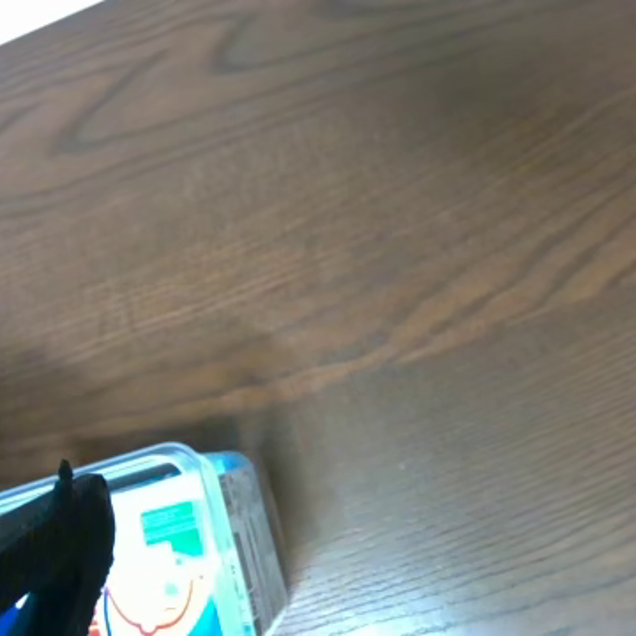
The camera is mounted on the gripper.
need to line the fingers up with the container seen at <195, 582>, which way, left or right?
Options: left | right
left
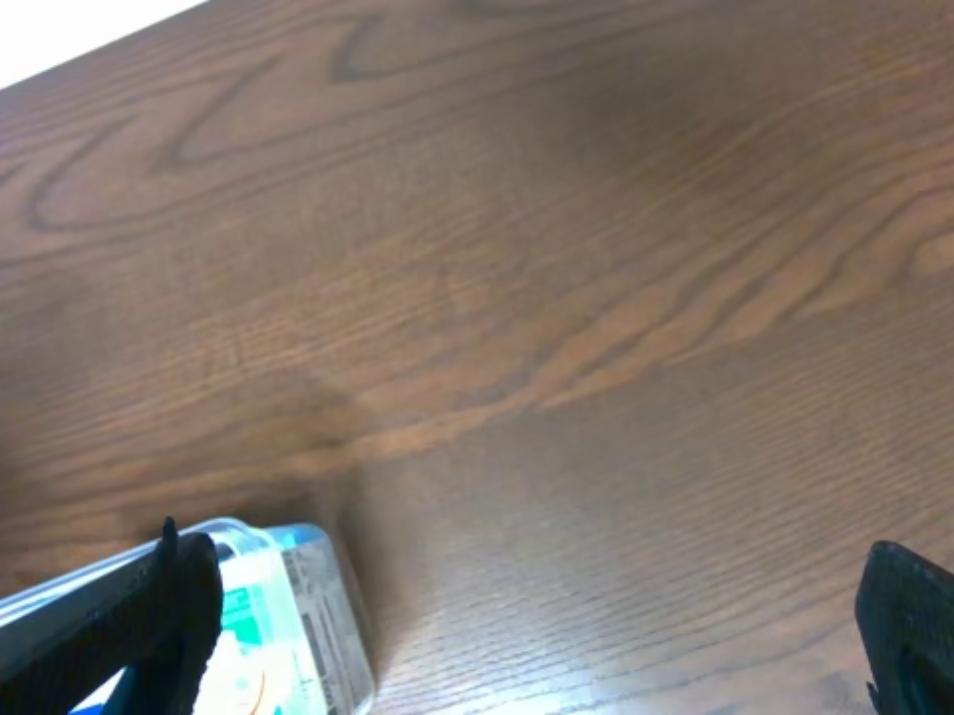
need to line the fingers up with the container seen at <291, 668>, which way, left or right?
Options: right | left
left
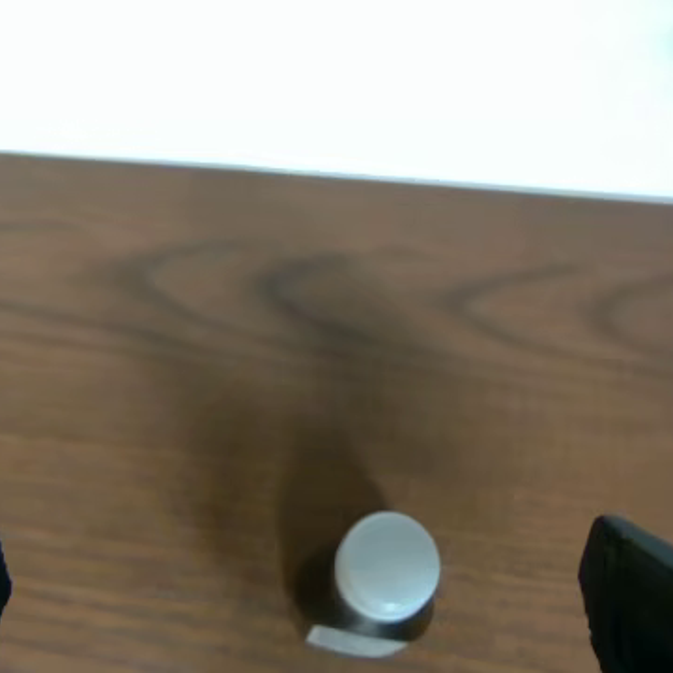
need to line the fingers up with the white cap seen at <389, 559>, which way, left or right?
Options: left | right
right
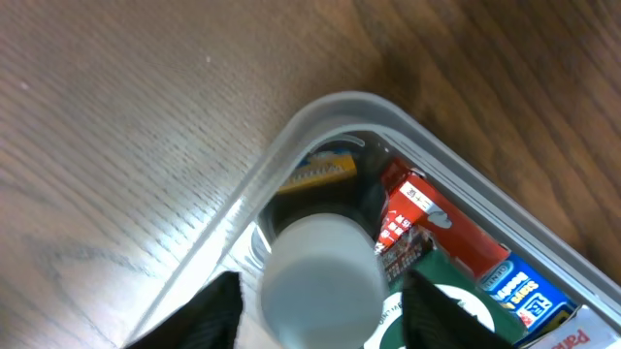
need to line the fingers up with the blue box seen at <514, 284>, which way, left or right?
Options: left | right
right
